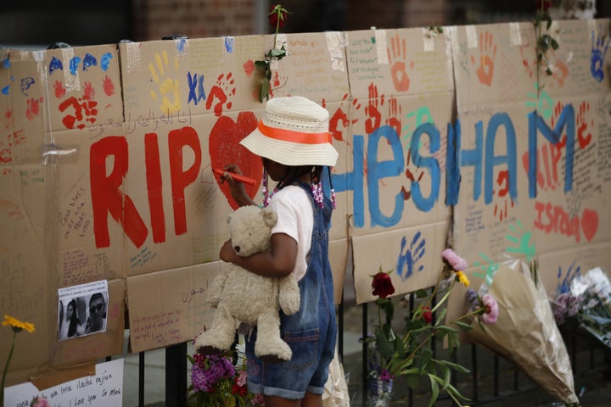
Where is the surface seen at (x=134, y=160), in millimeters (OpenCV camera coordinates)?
(-622, -156, 7156)

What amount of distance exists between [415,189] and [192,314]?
1760 mm

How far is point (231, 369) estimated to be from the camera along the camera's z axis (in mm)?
7727

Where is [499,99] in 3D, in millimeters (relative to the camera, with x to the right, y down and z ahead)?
(955, -512, 9687)

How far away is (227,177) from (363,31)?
1.63 meters

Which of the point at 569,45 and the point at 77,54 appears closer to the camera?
the point at 77,54

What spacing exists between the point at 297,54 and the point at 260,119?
439 mm

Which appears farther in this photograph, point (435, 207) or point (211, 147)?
point (435, 207)

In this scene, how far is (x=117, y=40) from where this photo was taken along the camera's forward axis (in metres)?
16.3

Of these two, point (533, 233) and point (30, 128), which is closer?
point (30, 128)

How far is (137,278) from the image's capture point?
7.28m

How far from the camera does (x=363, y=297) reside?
874 centimetres

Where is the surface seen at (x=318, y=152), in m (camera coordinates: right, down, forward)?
(0.05, -0.18, 6.77)

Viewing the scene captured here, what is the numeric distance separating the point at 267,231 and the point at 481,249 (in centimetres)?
330

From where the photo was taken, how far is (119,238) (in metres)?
7.14

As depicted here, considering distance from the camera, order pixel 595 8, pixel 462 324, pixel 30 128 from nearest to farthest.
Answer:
pixel 30 128 → pixel 462 324 → pixel 595 8

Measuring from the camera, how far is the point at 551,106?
33.4 feet

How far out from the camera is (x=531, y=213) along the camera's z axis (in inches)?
399

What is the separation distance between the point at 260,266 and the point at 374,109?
227cm

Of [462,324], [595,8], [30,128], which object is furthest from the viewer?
[595,8]

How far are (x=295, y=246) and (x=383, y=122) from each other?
7.62ft

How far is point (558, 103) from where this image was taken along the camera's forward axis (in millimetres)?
10281

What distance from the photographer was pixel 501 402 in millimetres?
10445
